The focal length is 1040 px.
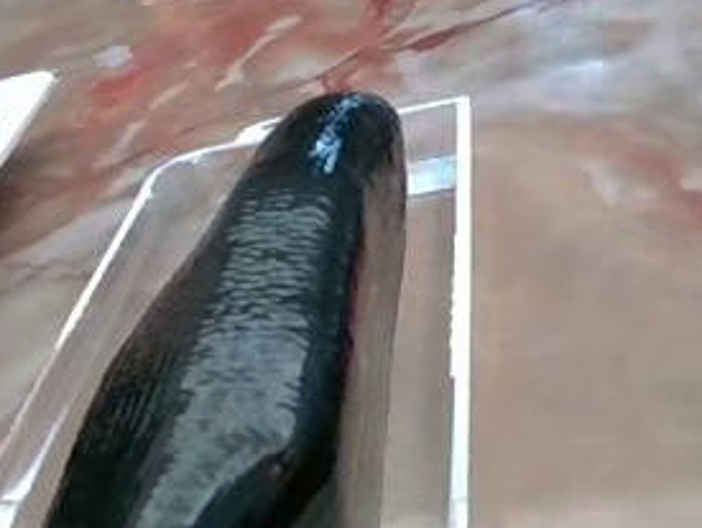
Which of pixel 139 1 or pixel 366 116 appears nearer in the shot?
pixel 366 116

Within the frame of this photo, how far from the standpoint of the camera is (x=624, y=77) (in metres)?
0.335

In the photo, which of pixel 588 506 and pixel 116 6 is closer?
pixel 588 506

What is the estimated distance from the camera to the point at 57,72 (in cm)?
51.5

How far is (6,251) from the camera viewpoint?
14.18 inches

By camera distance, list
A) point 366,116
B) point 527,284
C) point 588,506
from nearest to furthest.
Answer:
1. point 366,116
2. point 588,506
3. point 527,284

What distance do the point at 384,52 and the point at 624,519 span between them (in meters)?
0.266

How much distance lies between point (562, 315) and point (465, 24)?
20.9cm

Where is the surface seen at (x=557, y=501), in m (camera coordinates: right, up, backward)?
(0.039, -0.045, -0.197)

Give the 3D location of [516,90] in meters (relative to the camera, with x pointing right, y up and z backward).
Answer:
(0.057, 0.060, -0.350)

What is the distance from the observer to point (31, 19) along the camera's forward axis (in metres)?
0.621

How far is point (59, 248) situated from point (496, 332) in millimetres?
169

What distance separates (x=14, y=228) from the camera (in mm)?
374

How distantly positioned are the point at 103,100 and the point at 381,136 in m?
0.392

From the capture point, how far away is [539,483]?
0.202 m

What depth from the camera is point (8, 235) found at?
36.9 cm

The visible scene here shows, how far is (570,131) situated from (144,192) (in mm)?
136

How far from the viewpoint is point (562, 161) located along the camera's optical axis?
11.81 inches

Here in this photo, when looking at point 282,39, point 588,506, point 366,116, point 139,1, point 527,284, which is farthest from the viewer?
point 139,1

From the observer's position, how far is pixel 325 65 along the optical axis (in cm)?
42.3

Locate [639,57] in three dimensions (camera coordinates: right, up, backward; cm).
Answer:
(9.9, 7.1, -34.4)

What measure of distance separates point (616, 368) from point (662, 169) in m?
0.082

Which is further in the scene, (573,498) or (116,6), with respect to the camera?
(116,6)
